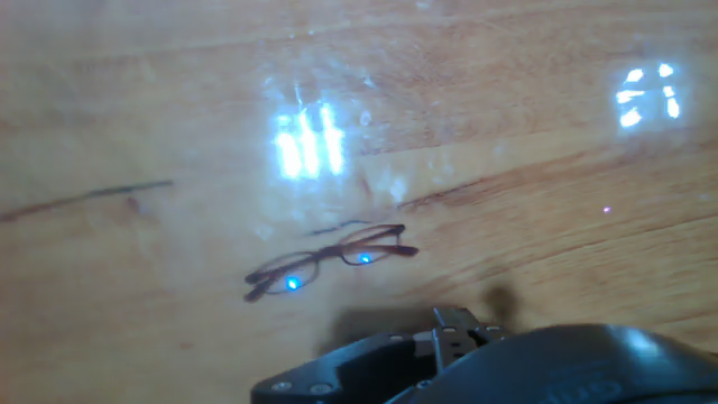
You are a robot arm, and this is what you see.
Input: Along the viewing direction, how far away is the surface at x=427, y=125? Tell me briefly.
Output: The distance between the lens and the surface at x=427, y=125 is 15.5 in.
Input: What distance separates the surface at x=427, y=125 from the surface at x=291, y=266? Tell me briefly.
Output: The real-world distance between the surface at x=427, y=125 and the surface at x=291, y=266 is approximately 6.0 in.
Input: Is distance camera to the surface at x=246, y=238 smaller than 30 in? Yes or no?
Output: yes
